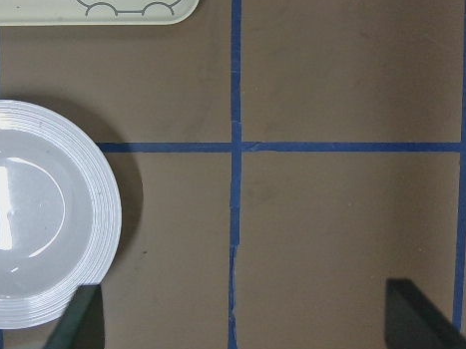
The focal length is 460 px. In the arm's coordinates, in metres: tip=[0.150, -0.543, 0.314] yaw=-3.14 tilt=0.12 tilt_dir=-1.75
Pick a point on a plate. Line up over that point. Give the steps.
Plate: pixel (3, 198)
Spot straight below the gripper: (213, 182)
Offset right in the image ≈ -0.212 m
Offset up in the image ≈ -0.011 m
Image right, in the arm's axes = (cos(yaw), sin(yaw)) = (cos(-3.14), sin(-3.14)) = (-1.000, -0.002)
Image up, in the arm's axes = (-sin(yaw), cos(yaw)) = (0.002, -1.000)
Move = offset right · image right + offset up · image up = -0.212 · (-1.000, -0.002) + (-0.011) · (0.002, -1.000) = (0.212, 0.011) m
New position = tip + move = (0.150, -0.543) + (0.212, 0.011) = (0.362, -0.532) m
Length of the move = √(0.212² + 0.011²) = 0.212 m
Already lined up (within 0.02 m)? 0.212 ≥ 0.02, so no
